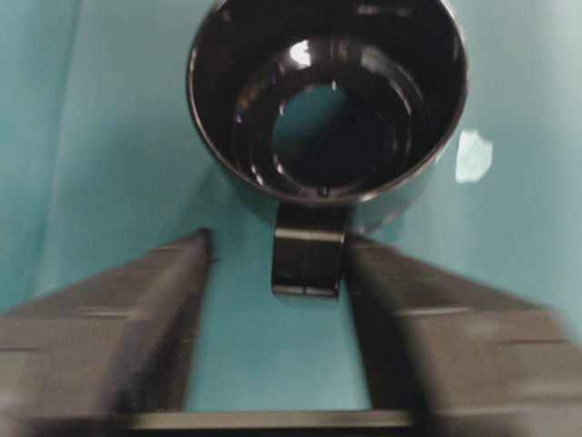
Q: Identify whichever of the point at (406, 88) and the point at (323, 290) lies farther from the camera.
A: The point at (406, 88).
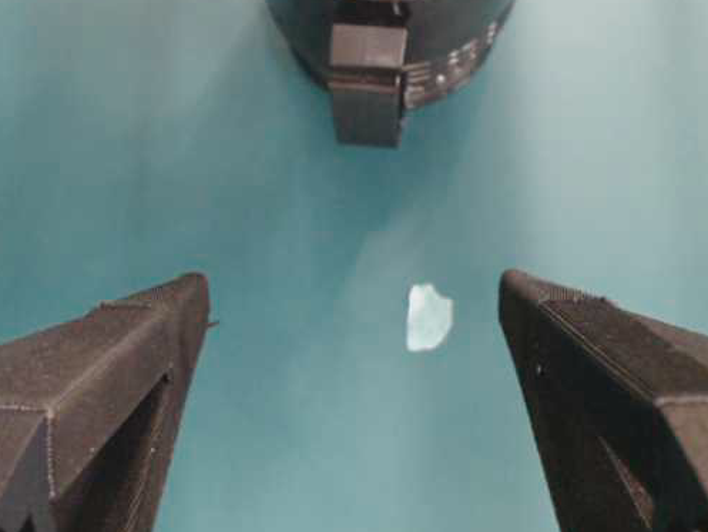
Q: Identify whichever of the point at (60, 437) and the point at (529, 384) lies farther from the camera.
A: The point at (529, 384).
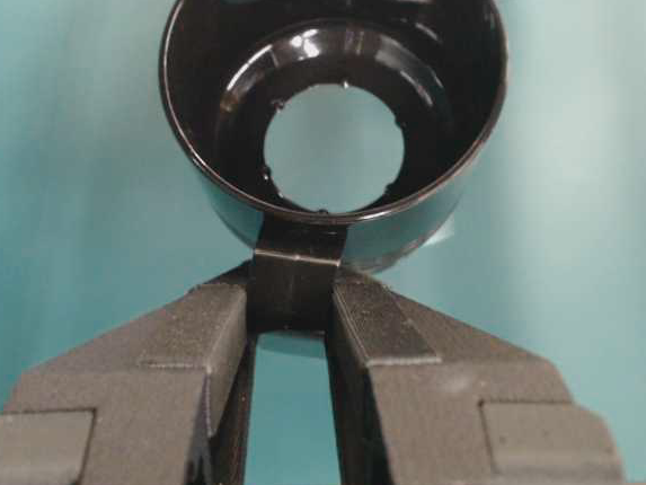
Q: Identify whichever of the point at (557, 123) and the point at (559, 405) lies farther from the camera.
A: The point at (557, 123).
